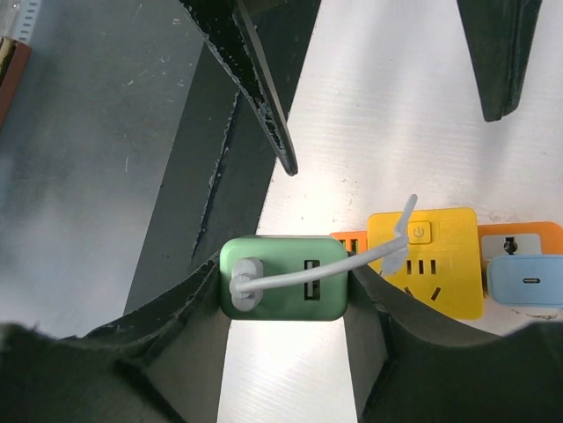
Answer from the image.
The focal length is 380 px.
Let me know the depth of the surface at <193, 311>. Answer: It's roughly 8.9 centimeters from the lens.
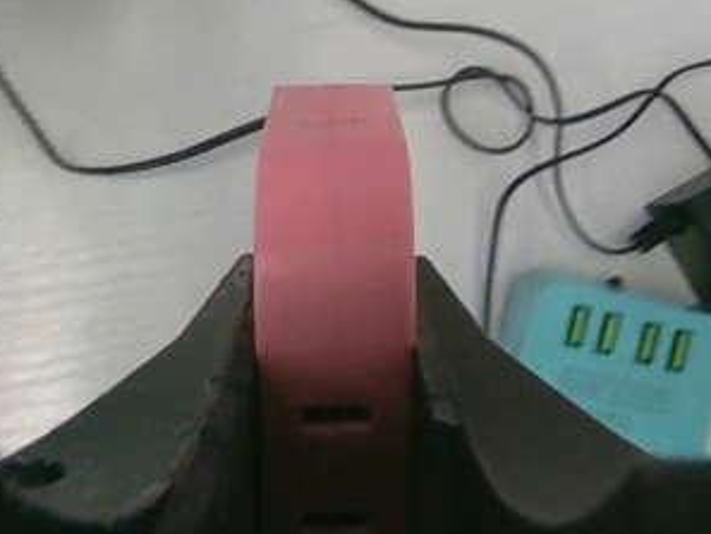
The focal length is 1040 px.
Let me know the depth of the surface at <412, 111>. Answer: It's roughly 34.4 centimeters from the lens.
